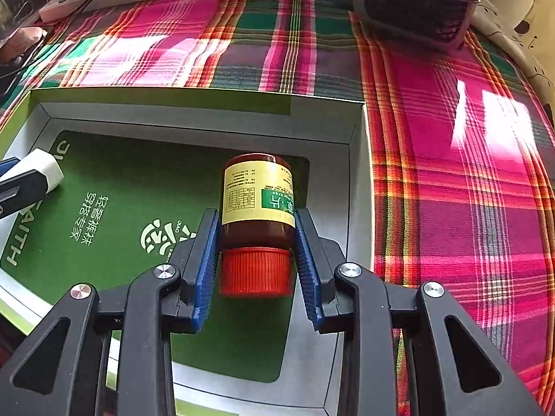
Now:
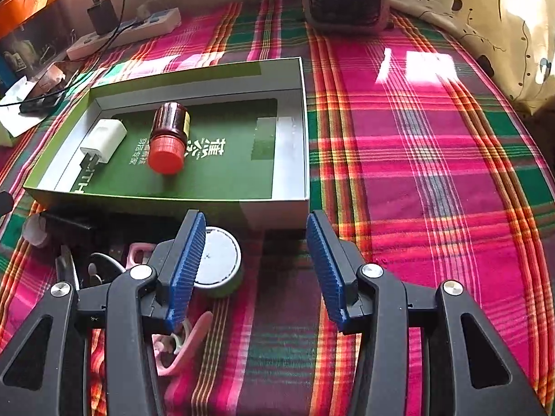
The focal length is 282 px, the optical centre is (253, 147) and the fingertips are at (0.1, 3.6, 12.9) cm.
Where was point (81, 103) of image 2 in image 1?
[22, 107]
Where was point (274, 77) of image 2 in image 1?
[307, 122]
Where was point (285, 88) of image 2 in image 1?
[324, 139]
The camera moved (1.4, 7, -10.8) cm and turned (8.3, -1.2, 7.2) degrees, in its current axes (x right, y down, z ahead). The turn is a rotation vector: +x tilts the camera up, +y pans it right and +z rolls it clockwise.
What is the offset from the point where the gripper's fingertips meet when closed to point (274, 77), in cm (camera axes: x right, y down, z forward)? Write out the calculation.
Match in image 1: (307, 122)
Lens distortion: small
With the camera's turn undone = (307, 122) rotated by (-8.3, 1.2, -7.2) degrees = (312, 156)
Parallax in y = 156 - 77 = 79 px
Pixels from centre = 156 - 147 = 9 px
Depth = (focal length · move down - pixels from centre · move ahead) / parallax = (282 · 7 - 9 · (-10.8)) / 79 = (1974 - (-97.2)) / 79 = 2071.2 / 79 = 26.2 cm
Right of the camera = (x - centre x) · depth / focal length = (274 - 253) · 26.2 / 282 = 2.0 cm
Down from the camera = (y - centre y) · depth / focal length = (77 - 147) · 26.2 / 282 = -6.5 cm
From the fingertips = (right, down, depth) - fingertips = (2.0, -6.5, 26.2) - (0.1, 3.6, 12.9) = (1.9, -10.1, 13.3) cm
Between the fingers? no
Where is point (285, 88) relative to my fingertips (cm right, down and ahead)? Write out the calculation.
Match in image 1: (324, 139)
Lens distortion: small
With the camera's turn undone = (324, 139) rotated by (-8.3, 1.2, -7.2) degrees = (332, 171)
Parallax in y = 171 - 88 = 83 px
Pixels from centre = 171 - 147 = 24 px
Depth = (focal length · move down - pixels from centre · move ahead) / parallax = (282 · 7 - 24 · (-10.8)) / 83 = (1974 - (-259.2)) / 83 = 2233.2 / 83 = 26.9 cm
Right of the camera ≈ 3.1 cm
Down from the camera ≈ -5.8 cm
From the fingertips = (right, down, depth) - fingertips = (3.1, -5.8, 26.9) - (0.1, 3.6, 12.9) = (3.0, -9.4, 14.0) cm
Between the fingers? no
